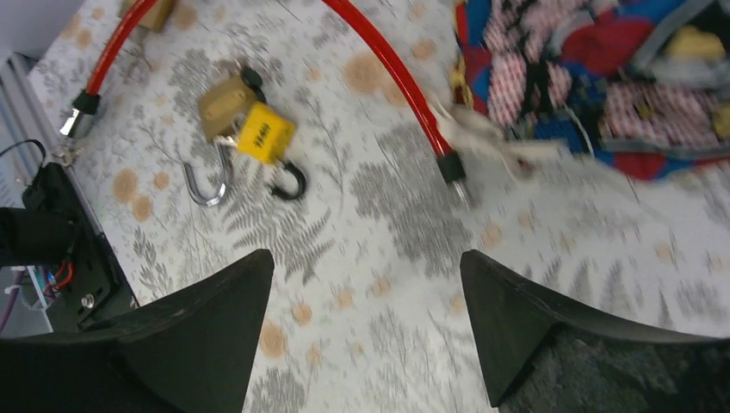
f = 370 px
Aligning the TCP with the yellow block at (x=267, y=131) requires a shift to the left.
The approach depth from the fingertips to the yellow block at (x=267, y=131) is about 0.184 metres.
